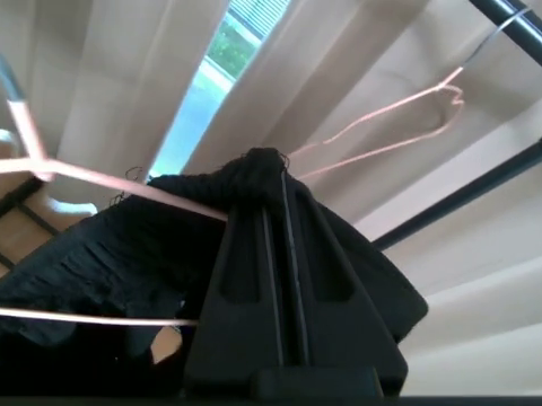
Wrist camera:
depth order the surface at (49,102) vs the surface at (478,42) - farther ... The surface at (49,102)
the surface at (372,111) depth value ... 60.2 cm
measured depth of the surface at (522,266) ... 66.4 cm
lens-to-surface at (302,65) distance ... 63.6 cm
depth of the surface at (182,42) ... 69.7 cm
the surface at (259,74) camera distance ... 66.0 cm
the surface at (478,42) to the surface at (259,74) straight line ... 34.0 cm
